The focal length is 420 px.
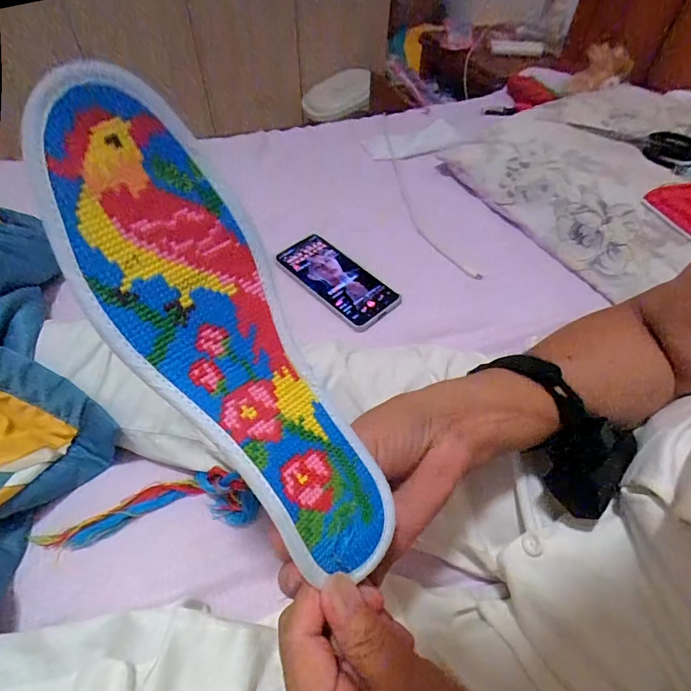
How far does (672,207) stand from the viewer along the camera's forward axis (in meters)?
0.539

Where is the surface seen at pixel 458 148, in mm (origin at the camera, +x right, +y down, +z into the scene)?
(189, -328, 696)

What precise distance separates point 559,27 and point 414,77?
75.0 cm

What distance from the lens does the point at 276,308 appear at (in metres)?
0.496

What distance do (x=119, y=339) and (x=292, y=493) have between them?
0.320 feet

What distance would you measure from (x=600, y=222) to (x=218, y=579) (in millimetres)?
608

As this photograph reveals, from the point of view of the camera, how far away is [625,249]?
1.757 ft

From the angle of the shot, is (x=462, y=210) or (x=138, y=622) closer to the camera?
(x=138, y=622)

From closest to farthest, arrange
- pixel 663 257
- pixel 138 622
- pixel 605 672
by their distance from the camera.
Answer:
pixel 605 672 → pixel 138 622 → pixel 663 257

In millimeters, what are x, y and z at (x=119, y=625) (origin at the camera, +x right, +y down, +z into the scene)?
(-160, 199, 297)

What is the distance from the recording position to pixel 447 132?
824 mm

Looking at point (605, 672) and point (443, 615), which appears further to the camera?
point (443, 615)

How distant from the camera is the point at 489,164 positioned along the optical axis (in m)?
0.647

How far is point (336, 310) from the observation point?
502 mm

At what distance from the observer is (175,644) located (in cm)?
25.5

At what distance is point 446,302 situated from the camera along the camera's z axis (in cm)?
52.1

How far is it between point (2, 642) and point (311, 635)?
0.821 ft

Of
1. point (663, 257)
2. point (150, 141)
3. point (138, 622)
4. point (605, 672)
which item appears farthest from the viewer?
point (663, 257)

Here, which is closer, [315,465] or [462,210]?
[315,465]

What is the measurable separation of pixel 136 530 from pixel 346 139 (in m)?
0.658

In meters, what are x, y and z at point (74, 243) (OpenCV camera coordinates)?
(-0.107, -0.040, 0.165)

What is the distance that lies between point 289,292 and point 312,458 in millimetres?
344

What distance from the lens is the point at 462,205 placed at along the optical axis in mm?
636
